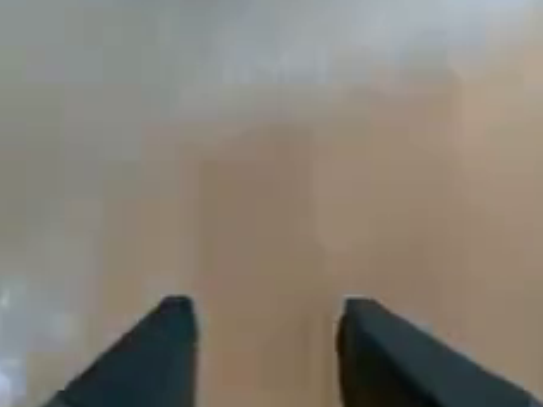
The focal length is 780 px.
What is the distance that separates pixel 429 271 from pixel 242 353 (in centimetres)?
5.5

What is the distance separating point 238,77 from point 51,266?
6.9cm

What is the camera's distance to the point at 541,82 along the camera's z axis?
8.57 inches

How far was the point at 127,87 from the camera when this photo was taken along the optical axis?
19.8 centimetres

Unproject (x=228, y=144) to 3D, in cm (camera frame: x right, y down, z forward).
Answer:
(-1.2, -1.5, 20.3)

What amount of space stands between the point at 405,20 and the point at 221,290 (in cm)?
8.7

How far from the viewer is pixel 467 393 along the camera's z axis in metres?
0.08

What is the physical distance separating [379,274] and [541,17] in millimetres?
83

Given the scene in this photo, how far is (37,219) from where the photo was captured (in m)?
0.19

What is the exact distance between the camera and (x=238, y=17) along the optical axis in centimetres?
20.3

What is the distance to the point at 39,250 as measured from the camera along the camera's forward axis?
19.4 centimetres

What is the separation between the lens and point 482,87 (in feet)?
0.70

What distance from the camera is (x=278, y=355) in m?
0.20

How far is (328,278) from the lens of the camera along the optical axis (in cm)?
20.7

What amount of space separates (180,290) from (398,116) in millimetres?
74

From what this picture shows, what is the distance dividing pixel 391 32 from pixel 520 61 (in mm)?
37

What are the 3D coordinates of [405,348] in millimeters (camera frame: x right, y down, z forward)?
(15, 17, 90)

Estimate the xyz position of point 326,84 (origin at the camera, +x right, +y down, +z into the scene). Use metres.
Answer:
(0.014, -0.031, 0.207)
